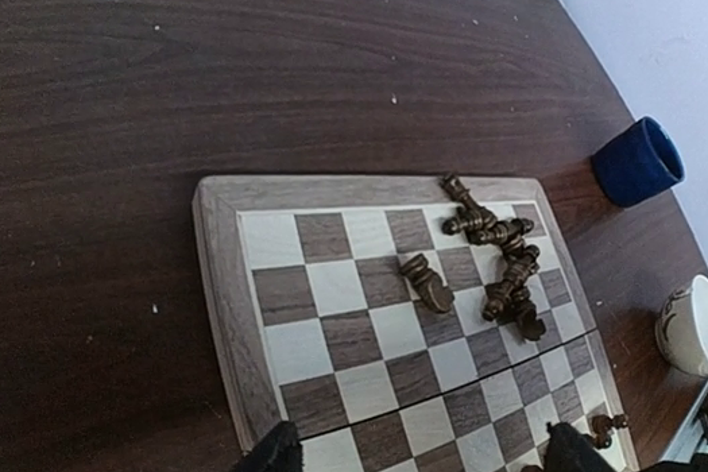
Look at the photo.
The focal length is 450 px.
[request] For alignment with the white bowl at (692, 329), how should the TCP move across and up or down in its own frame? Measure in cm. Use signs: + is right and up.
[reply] [27.2, -18.5]
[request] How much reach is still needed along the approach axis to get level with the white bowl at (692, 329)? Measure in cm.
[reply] 25.1
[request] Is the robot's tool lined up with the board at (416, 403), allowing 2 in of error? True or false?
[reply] False
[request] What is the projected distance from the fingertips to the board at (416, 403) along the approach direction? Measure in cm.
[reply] 10.9
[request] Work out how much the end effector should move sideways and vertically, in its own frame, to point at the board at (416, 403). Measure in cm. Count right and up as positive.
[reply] [-0.5, -10.8]
